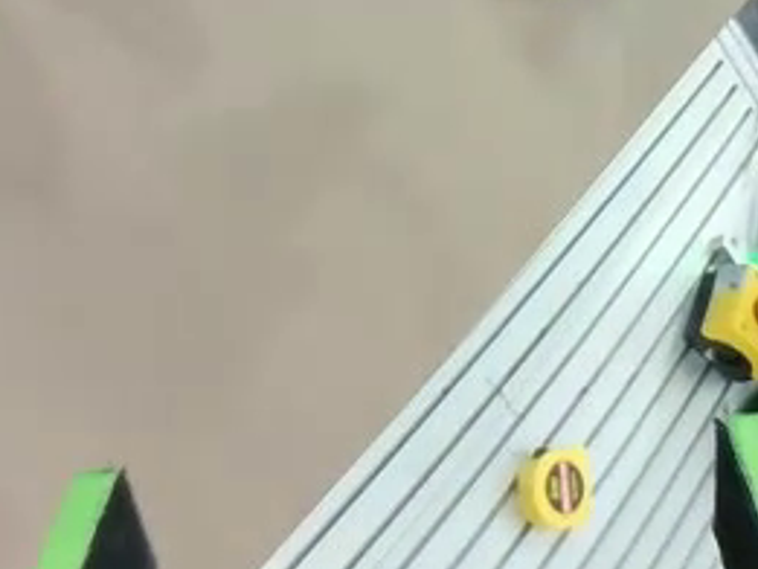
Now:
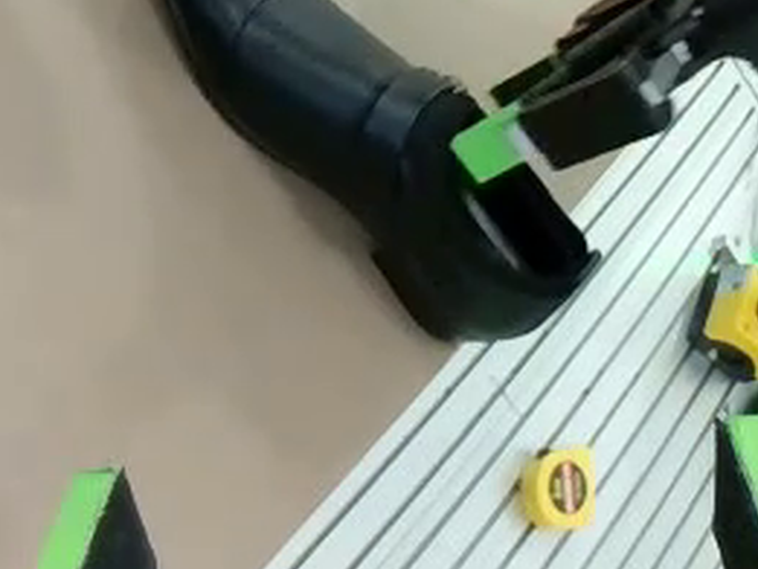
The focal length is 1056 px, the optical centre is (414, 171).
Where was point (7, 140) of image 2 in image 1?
[3, 139]
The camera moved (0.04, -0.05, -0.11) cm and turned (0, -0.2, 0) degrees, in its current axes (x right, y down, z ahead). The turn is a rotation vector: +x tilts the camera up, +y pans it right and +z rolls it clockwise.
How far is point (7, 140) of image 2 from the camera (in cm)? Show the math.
In image 1: (3, 139)
Lens distortion: too large to triangulate
Depth ≈ 44.8 cm
